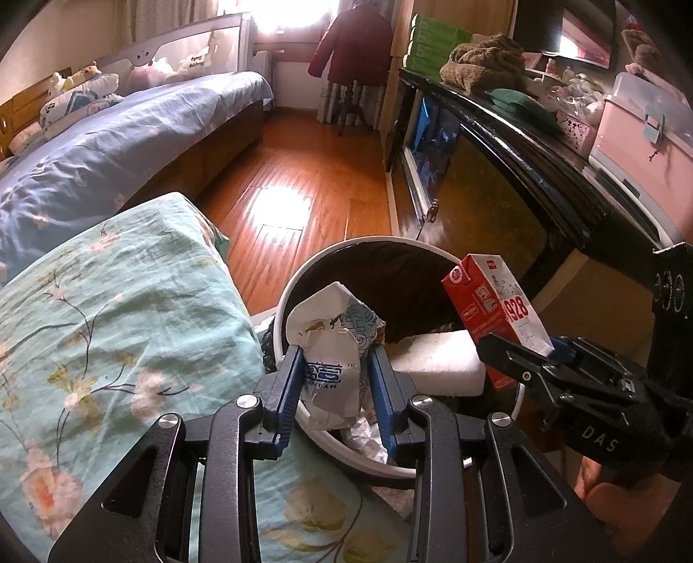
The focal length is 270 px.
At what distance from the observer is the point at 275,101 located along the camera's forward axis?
2.044 metres

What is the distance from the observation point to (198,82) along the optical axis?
919mm

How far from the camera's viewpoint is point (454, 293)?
164mm

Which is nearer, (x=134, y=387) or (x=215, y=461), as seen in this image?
(x=215, y=461)

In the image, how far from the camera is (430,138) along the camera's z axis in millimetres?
723

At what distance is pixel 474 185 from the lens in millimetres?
368

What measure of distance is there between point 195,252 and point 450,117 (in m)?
0.679

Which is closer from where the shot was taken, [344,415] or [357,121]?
[344,415]

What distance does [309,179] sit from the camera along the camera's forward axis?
132.0 centimetres

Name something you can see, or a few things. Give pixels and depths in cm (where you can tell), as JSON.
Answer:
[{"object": "crumpled white wrapper", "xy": [328, 346], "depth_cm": 10.8}, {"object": "dark red coat", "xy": [355, 43]}, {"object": "white foam block", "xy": [438, 359], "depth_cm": 18.3}, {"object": "round white-rimmed trash bin", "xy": [284, 303], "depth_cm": 18.0}, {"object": "black cabinet", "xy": [519, 156], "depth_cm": 23.7}, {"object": "teal floral-print bedcover", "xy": [108, 325], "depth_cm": 17.7}]

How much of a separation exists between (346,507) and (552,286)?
274mm

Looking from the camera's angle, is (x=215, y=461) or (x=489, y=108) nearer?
(x=215, y=461)

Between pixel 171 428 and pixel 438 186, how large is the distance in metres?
0.602

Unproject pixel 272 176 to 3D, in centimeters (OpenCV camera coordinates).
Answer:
(-32.3, -57.1, 130.7)

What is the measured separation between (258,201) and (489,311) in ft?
3.836

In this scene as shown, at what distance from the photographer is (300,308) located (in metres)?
0.122

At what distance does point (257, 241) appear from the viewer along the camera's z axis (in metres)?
0.981

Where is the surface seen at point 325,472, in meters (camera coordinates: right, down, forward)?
(-0.005, 0.119, 0.140)
